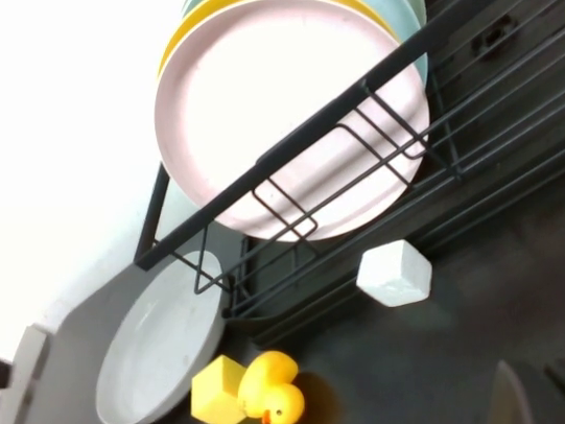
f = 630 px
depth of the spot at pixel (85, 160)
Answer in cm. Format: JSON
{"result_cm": 76.5}
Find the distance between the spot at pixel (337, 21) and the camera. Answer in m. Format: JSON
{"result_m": 0.406}
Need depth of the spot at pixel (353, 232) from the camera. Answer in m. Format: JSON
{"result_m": 0.483}
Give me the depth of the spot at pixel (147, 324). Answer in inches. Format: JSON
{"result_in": 26.5}
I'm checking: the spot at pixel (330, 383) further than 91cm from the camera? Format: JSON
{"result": false}
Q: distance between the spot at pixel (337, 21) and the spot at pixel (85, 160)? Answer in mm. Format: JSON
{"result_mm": 454}
